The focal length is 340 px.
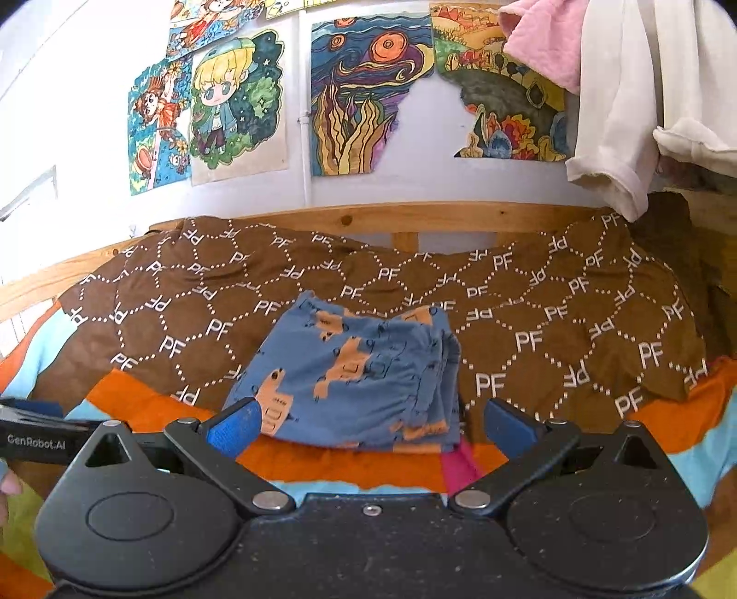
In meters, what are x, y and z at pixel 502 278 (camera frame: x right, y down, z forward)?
(0.204, -0.062, 0.511)

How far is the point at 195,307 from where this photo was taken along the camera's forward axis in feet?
1.409

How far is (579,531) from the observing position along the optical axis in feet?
0.138

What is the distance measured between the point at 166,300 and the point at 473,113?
635mm

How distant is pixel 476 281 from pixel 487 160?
0.272 m

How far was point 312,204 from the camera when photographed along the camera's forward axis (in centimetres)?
68.8

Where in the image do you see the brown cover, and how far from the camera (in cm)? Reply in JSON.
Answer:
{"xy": [529, 313], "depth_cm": 40.1}

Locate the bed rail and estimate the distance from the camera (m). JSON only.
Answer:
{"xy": [368, 216], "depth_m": 0.616}

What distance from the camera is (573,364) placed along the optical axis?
324 millimetres

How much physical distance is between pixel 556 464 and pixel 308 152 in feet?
2.353

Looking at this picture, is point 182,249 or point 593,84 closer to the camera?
point 593,84

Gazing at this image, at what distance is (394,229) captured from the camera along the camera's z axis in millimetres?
619

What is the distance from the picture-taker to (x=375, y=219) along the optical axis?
61.7 cm

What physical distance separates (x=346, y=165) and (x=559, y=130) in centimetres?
45.1

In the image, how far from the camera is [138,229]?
786 mm

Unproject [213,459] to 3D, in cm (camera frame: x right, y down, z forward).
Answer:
(-3.7, 3.2, 6.8)

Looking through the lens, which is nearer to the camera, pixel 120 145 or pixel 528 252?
pixel 528 252

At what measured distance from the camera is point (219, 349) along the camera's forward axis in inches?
16.22

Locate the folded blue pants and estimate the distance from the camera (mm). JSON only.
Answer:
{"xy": [354, 373], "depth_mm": 348}

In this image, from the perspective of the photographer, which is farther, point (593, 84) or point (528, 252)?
point (528, 252)
